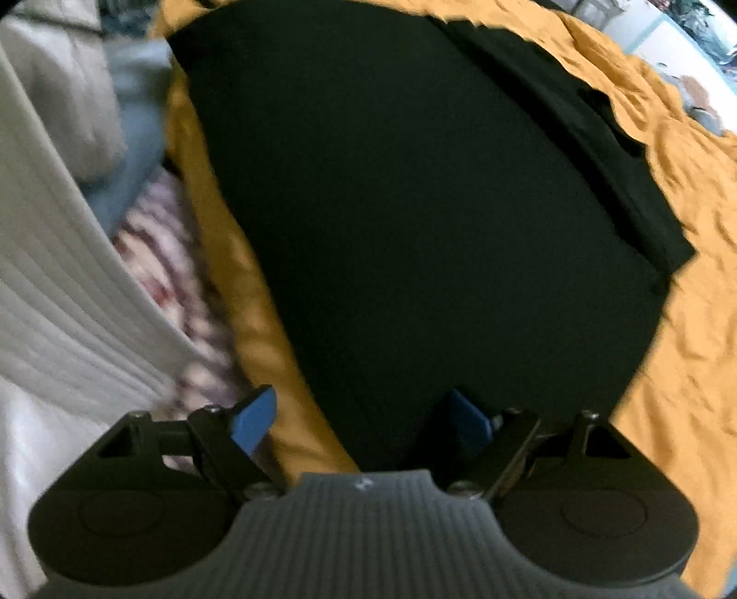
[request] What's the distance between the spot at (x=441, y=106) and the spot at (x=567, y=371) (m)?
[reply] 0.229 m
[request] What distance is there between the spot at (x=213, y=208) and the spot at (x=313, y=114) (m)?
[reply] 0.092 m
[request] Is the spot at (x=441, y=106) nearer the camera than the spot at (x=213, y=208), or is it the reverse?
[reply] The spot at (x=213, y=208)
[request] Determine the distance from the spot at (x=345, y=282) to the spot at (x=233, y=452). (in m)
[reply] 0.116 m
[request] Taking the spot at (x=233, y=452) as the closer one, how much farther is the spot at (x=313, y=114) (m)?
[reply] 0.133 m
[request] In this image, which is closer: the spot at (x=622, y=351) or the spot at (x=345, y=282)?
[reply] The spot at (x=345, y=282)
